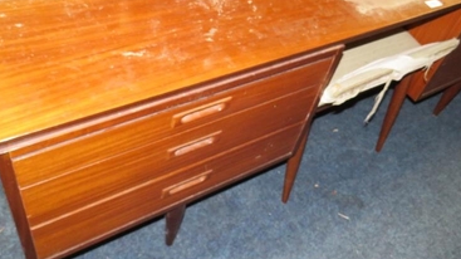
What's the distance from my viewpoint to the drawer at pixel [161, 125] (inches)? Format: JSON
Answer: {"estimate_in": 34.8}
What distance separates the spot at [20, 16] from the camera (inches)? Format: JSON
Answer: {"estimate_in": 34.7}
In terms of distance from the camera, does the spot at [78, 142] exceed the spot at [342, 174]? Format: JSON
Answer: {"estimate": false}
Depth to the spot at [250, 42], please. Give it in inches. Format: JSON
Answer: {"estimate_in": 37.2}
